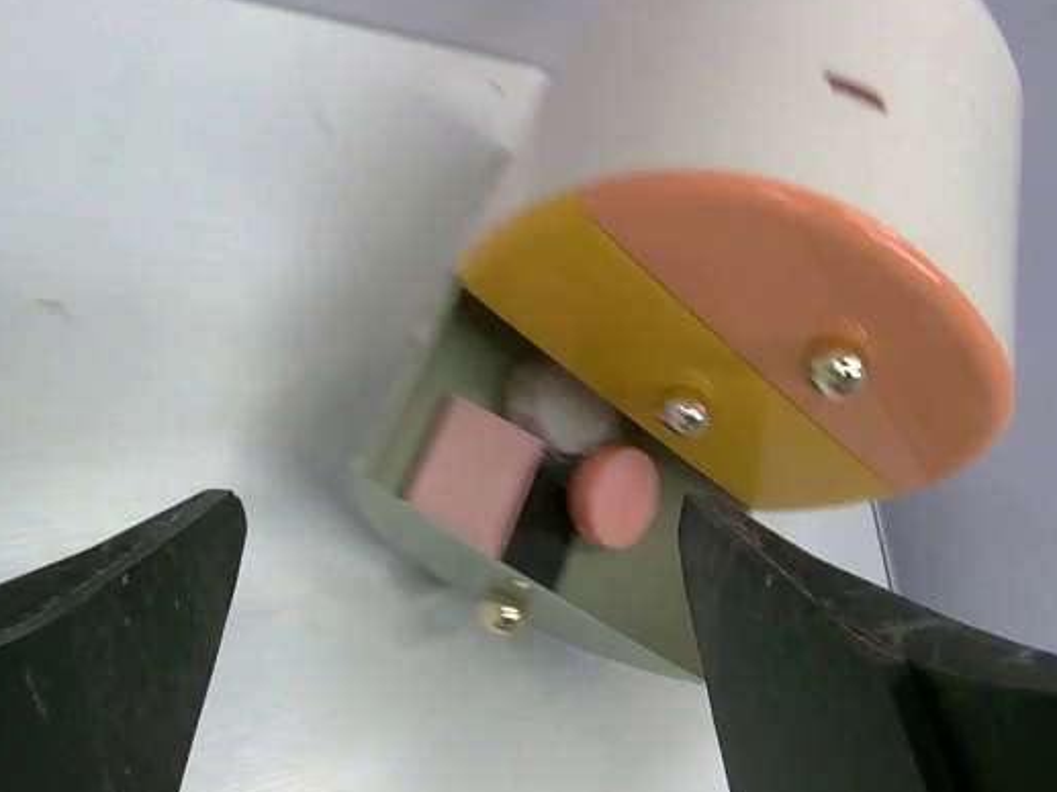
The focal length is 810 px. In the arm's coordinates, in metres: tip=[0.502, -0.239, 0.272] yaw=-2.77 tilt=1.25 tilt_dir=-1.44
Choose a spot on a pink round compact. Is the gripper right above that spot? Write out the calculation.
Pink round compact: pixel (616, 484)
Spot straight below the gripper: (141, 592)
Gap right in the picture ≈ 0.223 m
Gap up in the picture ≈ 0.065 m
Picture right, in the arm's axes = (cos(yaw), sin(yaw)) = (cos(-2.77), sin(-2.77)) = (-0.932, -0.363)
Picture up, in the arm's axes = (-sin(yaw), cos(yaw)) = (0.363, -0.932)
Move = gap right × picture right + gap up × picture up = 0.223 × (-0.932, -0.363) + 0.065 × (0.363, -0.932) = (-0.184, -0.142) m
New position = tip + move = (0.502, -0.239) + (-0.184, -0.142) = (0.318, -0.381) m
Length of the move = √((-0.184)² + (-0.142)²) = 0.232 m
Lined up (within 0.02 m)? 0.232 ≥ 0.02, so no
